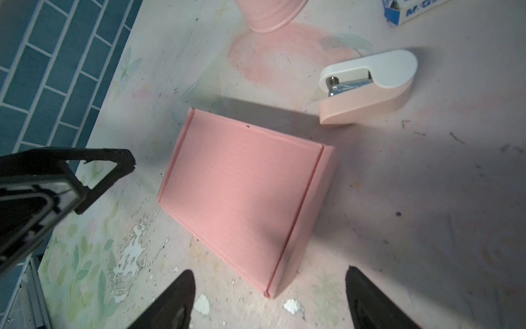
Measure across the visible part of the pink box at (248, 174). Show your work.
Real size ≈ 10.2 cm
Opposite edges: (219, 256), (265, 129)
Size in pixels = √((265 - 219)² + (256 - 129)²) = 135 px
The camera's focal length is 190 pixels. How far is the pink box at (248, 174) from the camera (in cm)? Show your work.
Depth = focal length · real size / size in pixels = 190 · 10.2 / 135 = 14.4 cm
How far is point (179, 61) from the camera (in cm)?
31.8
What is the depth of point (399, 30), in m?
0.156
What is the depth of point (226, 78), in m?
0.249
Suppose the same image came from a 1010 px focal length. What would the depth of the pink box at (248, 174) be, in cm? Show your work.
Depth = focal length · real size / size in pixels = 1010 · 10.2 / 135 = 76.3 cm
